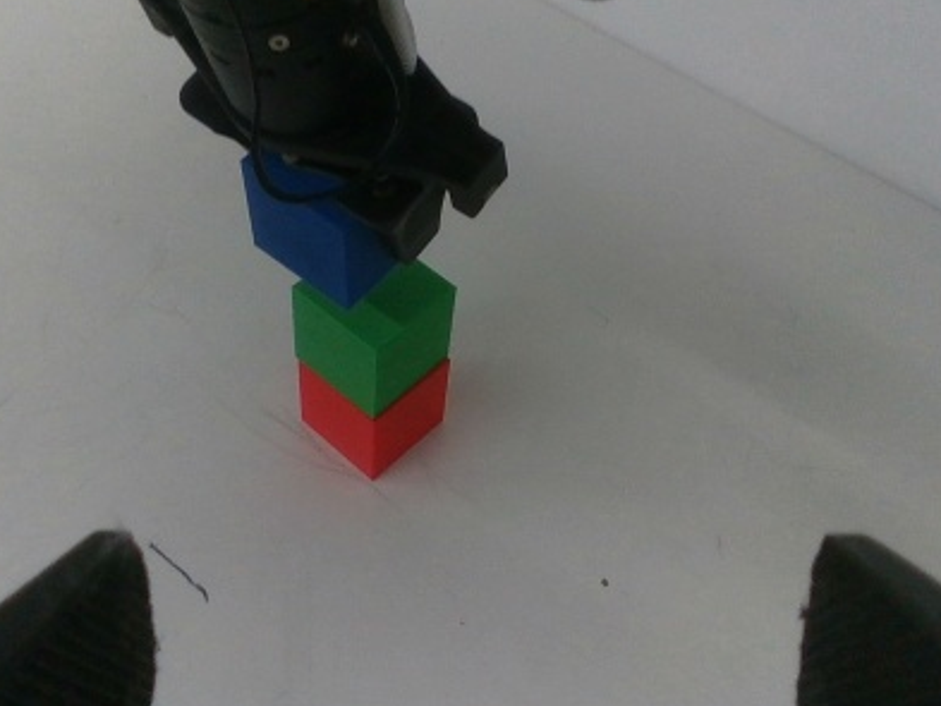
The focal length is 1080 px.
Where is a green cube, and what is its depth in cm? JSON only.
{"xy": [374, 343], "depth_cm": 43.7}
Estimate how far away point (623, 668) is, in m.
0.468
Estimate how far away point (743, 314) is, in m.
0.602
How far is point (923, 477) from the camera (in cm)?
54.4
